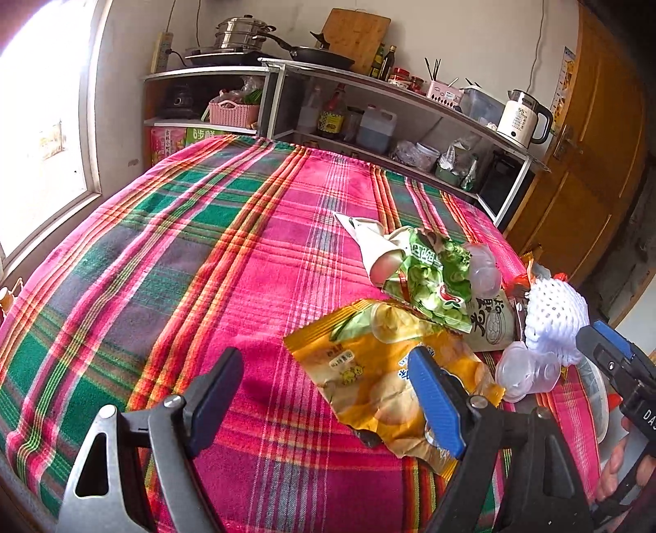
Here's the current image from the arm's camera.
Please tell me the depth of the surface at <401, 221> as seen from the camera. Answer in a sentence.
In this image, the depth of the surface at <401, 221> is roughly 29.5cm.
Please tell me the depth of the surface at <343, 324> as seen from the camera. Answer in a sentence.
In this image, the depth of the surface at <343, 324> is roughly 13.5cm.
Please tell me the depth of the surface at <342, 461> as seen from the camera. Answer in a sentence.
In this image, the depth of the surface at <342, 461> is roughly 9.8cm.
Please tell me the depth of the surface at <451, 376> as seen from the camera. Answer in a sentence.
In this image, the depth of the surface at <451, 376> is roughly 8.7cm.
Please tell me the depth of the surface at <333, 258> as seen from the camera. Answer in a sentence.
In this image, the depth of the surface at <333, 258> is roughly 20.7cm.
Please tell me the depth of the surface at <293, 480> as seen from the camera. Answer in a sentence.
In this image, the depth of the surface at <293, 480> is roughly 8.7cm.
20cm: is the surface at <423, 297> farther than that from the camera?
no
Measure the straight-line distance from the surface at <342, 461> to the surface at <293, 480>. Answer in a sentence.
The estimated distance from the surface at <293, 480> to the surface at <342, 461> is 2.6cm.
